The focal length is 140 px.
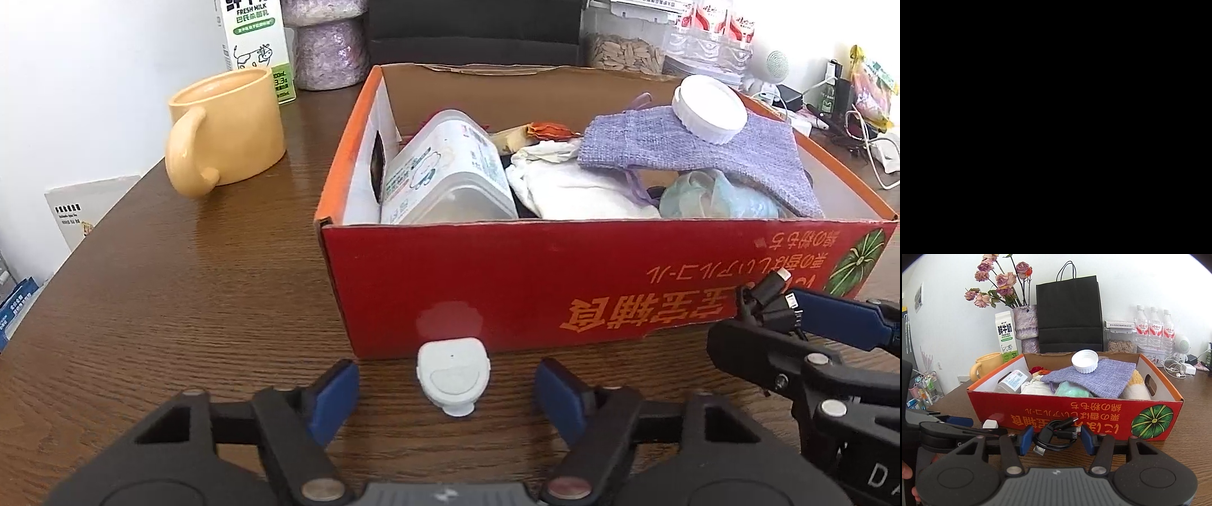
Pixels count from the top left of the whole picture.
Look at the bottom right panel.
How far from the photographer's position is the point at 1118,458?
15.6 centimetres

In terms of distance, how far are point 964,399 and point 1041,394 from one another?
0.27 metres

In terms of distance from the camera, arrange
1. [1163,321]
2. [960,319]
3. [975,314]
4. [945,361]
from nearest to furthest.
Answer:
1. [1163,321]
2. [975,314]
3. [960,319]
4. [945,361]

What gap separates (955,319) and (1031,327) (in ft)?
2.67

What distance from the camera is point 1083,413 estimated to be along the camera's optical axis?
0.554 feet

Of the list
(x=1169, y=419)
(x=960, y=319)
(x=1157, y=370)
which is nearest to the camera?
(x=1169, y=419)

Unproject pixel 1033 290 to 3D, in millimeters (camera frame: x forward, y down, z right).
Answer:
(547, -493, -114)

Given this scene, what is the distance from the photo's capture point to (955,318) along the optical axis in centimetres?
80.8

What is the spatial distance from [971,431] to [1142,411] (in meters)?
0.19

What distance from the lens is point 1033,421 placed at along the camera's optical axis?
0.20 meters

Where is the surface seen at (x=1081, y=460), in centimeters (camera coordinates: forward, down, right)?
(16.2, 8.2, 3.0)

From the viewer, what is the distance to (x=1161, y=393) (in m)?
0.18

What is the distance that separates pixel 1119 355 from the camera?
0.33 metres

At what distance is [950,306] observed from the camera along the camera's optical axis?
2.516ft

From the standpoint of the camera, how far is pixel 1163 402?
0.13 meters

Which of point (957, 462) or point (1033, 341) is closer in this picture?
point (957, 462)

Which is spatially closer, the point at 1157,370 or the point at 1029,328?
the point at 1157,370

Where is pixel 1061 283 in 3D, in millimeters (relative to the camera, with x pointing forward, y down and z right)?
(427, -419, 16)

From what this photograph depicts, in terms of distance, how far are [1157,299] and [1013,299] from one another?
1.998 ft

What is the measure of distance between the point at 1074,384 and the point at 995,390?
0.478 feet

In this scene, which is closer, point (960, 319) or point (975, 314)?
point (975, 314)

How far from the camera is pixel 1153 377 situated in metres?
0.23

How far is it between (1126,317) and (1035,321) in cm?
38.0
